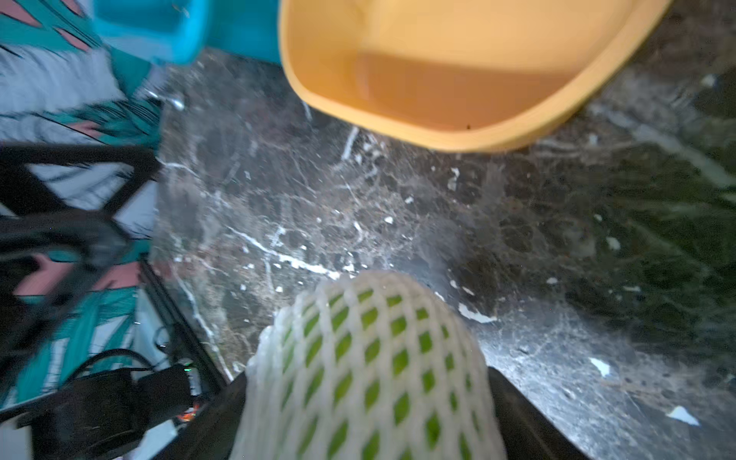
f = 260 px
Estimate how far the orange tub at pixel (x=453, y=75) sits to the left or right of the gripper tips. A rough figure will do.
The side-to-side move that centers the gripper on the orange tub at pixel (x=453, y=75) is 51 mm to the right.
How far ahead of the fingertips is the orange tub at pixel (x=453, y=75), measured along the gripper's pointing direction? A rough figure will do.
In the pointing direction, the distance still to close between the jaws and the orange tub at pixel (x=453, y=75) is 113 mm.
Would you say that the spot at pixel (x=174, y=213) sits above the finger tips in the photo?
Yes.
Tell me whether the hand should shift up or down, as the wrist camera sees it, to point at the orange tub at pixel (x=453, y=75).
In the camera picture, the jaws need to travel toward the orange tub at pixel (x=453, y=75) by going up.
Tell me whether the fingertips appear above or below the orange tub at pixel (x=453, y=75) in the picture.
The fingertips appear below the orange tub at pixel (x=453, y=75) in the picture.
